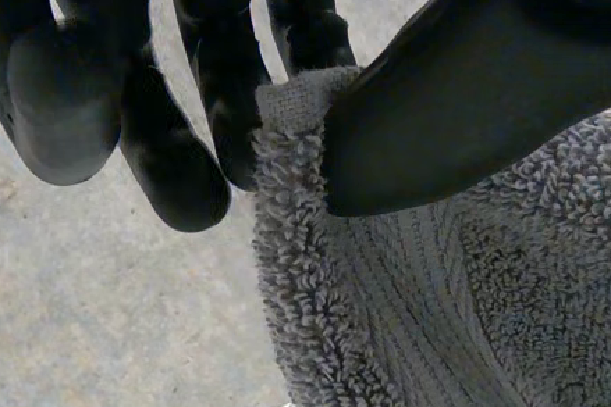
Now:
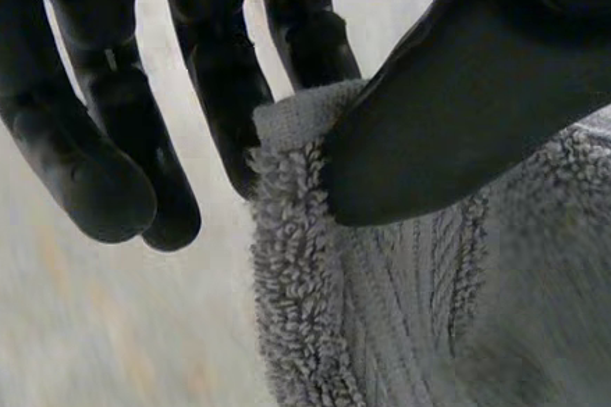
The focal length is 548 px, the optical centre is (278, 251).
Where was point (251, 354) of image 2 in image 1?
[79, 194]
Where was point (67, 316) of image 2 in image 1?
out of view
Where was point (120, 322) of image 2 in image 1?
out of view
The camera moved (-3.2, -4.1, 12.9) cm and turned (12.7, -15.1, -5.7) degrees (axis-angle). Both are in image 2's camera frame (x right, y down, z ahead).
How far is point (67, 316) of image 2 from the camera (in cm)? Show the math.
Same point in image 1: out of view, so can't triangulate
Depth by eye ~ 58.9 cm
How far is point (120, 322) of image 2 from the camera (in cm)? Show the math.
Same point in image 1: out of view, so can't triangulate
Depth by eye ~ 58.8 cm
